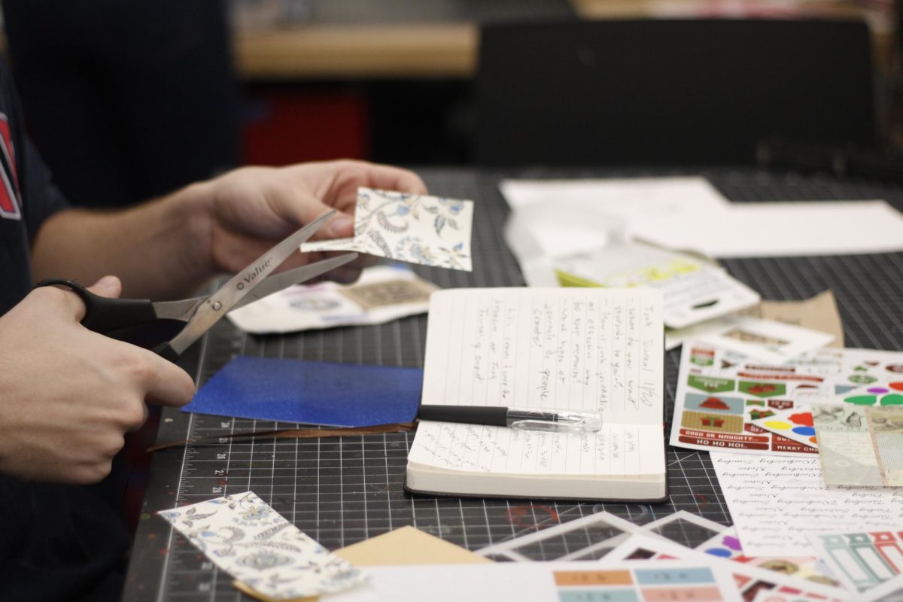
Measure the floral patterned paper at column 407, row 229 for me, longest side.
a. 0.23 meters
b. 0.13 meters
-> b
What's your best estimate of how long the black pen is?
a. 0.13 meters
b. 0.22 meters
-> a
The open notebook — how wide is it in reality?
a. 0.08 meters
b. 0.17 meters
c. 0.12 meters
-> b
